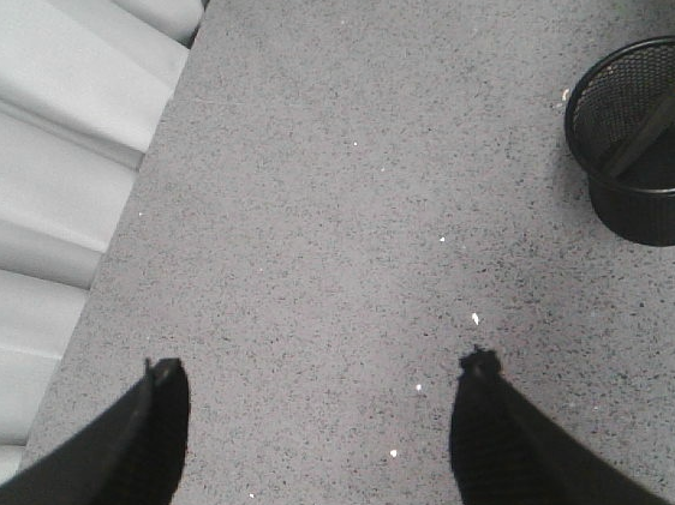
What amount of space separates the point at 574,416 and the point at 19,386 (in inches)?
18.71

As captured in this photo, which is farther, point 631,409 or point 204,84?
point 204,84

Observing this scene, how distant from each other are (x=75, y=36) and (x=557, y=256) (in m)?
0.439

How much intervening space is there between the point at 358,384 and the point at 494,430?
1.134 feet

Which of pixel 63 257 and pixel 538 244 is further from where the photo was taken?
pixel 63 257

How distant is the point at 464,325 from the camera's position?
412mm

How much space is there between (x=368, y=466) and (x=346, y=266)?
14.6 cm

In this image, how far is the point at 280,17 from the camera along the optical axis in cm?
58.9

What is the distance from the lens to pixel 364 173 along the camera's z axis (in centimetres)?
48.7

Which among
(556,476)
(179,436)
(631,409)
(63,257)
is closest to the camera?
(556,476)

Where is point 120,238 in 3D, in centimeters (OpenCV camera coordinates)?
(-21.8, -1.5, 59.2)

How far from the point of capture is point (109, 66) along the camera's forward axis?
1.816 feet

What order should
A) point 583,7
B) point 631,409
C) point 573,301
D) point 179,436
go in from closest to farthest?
point 179,436 < point 631,409 < point 573,301 < point 583,7

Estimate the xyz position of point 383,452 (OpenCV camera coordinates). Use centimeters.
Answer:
(3.1, 13.6, 40.9)

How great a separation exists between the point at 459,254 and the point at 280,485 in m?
0.211

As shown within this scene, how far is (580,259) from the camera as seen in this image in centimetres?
39.2

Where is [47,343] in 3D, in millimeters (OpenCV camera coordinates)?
(-271, 85, 553)

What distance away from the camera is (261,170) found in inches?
21.18

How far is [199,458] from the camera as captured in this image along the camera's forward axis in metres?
0.472

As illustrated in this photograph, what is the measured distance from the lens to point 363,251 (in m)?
0.465

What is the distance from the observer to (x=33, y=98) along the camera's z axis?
521mm

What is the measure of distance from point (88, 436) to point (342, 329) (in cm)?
37.3

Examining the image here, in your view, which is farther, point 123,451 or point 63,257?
point 63,257
